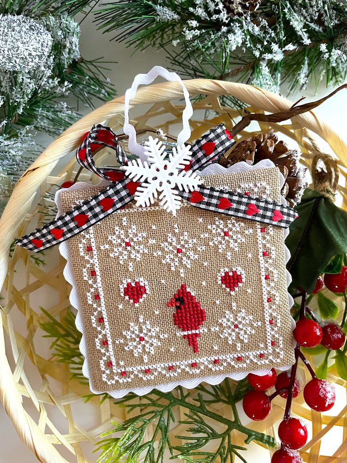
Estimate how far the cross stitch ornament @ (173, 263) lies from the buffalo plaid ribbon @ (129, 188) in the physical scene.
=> 4.2 centimeters
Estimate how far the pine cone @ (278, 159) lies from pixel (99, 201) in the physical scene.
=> 9.5 centimeters
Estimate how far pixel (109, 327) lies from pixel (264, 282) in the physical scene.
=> 7.9 centimeters
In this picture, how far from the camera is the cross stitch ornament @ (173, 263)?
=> 29.5 centimeters
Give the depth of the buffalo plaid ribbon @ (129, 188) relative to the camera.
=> 28.5 centimeters
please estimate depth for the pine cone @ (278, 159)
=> 31.1 centimeters
